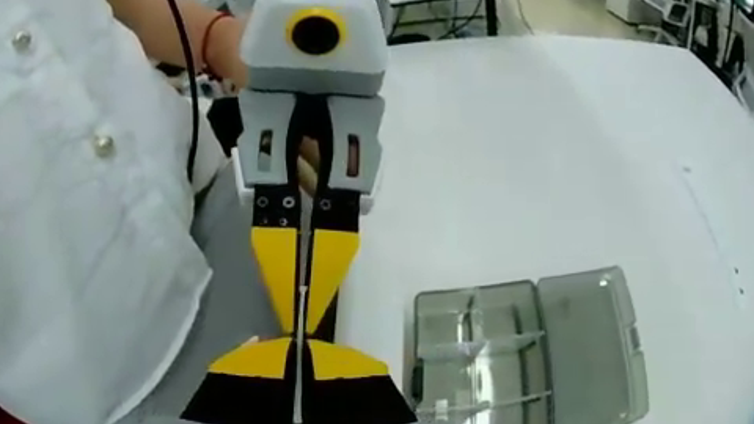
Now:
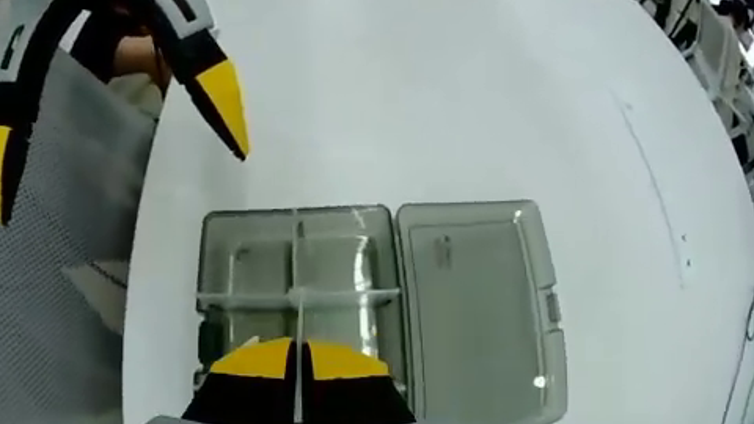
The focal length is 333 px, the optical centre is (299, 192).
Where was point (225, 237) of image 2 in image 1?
[429, 311]
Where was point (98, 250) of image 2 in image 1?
hidden
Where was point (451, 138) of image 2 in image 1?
[561, 228]
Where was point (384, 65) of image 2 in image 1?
[508, 173]
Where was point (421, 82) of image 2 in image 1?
[536, 185]
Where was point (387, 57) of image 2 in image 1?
[509, 166]
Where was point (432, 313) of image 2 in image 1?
[560, 349]
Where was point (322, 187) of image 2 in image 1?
[480, 273]
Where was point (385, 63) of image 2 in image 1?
[509, 172]
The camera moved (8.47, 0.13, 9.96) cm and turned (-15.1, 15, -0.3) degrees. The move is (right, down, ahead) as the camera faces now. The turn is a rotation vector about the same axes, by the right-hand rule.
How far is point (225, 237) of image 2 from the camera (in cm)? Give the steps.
Match in image 1: (429, 311)
Lens distortion: too large to triangulate
Depth by eye ~ 21.3 cm
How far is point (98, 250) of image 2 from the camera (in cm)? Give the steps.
Match in image 1: hidden, so can't triangulate
Depth by eye ~ 24.1 cm
